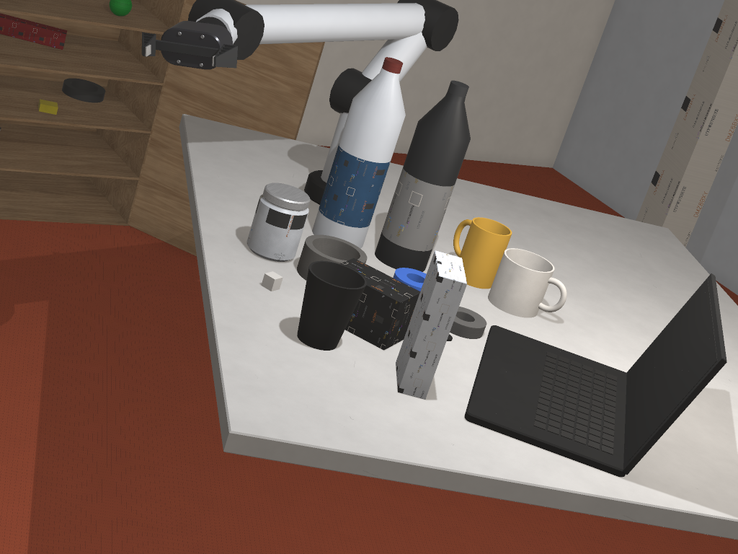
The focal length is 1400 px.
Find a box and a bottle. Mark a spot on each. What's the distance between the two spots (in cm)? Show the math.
Box: pixel (430, 324), depth ≈ 182.8 cm
Bottle: pixel (426, 183), depth ≈ 221.2 cm
Offset across the image ≈ 21.0 cm
Depth offset = 221.2 − 182.8 = 38.4 cm
Straight-line distance = √(offset across the image² + depth offset²) = √(21.0² + 38.4²) = 43.8 cm
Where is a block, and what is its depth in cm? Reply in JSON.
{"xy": [272, 281], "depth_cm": 203.7}
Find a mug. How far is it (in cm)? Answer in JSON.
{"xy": [524, 284], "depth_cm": 222.1}
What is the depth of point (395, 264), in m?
2.266
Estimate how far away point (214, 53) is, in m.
1.993
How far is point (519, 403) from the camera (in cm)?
192.0
